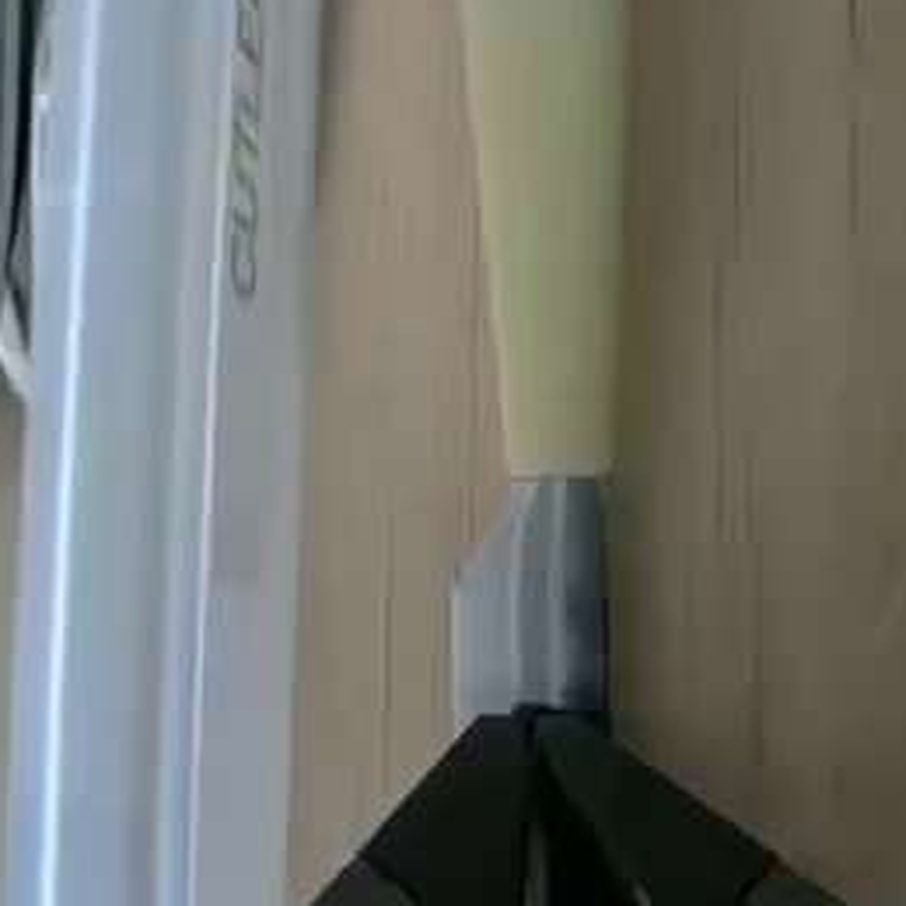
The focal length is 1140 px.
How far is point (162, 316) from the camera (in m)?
0.119
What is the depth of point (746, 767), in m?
0.107
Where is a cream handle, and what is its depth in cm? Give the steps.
Pixel: (547, 211)
Endpoints: (480, 201), (617, 201)
Apparent size = 617 - 480 = 137 px
Physical size: about 1.4 cm
Depth = focal length * physical size / apparent size = 1140 * 1.4 / 137 = 11.6 cm
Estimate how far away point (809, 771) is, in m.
0.105
